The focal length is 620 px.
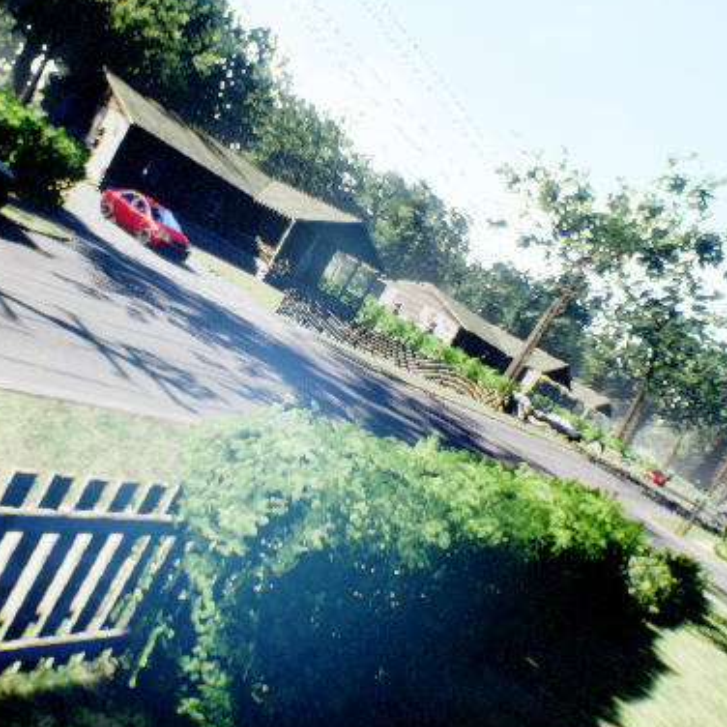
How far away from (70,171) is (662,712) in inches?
733

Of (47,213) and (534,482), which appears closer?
(534,482)

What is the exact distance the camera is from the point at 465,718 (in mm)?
5764

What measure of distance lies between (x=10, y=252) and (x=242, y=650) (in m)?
10.8

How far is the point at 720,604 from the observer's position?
1900 centimetres

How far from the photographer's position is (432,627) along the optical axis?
519cm

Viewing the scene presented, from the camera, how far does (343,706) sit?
4895mm

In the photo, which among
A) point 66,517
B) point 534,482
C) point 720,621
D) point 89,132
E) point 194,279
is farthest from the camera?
point 89,132

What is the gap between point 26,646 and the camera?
10.7 ft

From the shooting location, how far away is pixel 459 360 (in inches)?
1915

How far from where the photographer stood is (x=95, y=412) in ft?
22.3

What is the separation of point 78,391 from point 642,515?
30807 millimetres

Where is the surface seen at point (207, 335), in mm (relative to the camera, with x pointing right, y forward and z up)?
(-3736, 14389, 704)

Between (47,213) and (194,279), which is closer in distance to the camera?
(47,213)

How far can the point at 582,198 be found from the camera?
5178 cm

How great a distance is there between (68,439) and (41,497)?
3250 millimetres

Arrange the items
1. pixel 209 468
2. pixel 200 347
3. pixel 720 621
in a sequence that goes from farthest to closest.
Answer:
pixel 720 621, pixel 200 347, pixel 209 468

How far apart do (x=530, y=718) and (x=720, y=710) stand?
549 cm

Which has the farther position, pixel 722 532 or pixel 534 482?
pixel 722 532

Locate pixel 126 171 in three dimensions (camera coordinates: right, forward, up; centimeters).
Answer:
(-1385, 3415, 1124)

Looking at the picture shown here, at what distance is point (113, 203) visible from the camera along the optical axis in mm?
24086

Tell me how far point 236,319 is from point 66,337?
10122 mm

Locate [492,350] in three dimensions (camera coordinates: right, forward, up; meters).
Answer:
(13.82, 69.65, 1.68)
